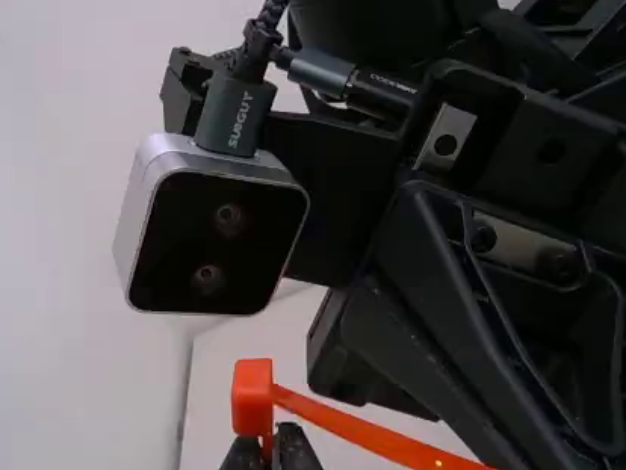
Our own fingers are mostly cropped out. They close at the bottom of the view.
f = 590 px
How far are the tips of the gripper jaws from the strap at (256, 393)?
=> 2.2 centimetres
